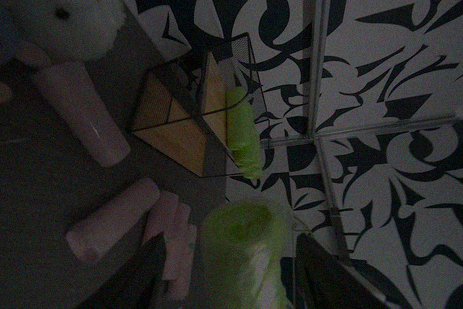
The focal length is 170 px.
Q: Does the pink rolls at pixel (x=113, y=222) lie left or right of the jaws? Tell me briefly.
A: Confirmed: left.
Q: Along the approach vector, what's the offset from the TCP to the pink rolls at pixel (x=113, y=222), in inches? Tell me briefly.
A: About 4.5in along the axis.
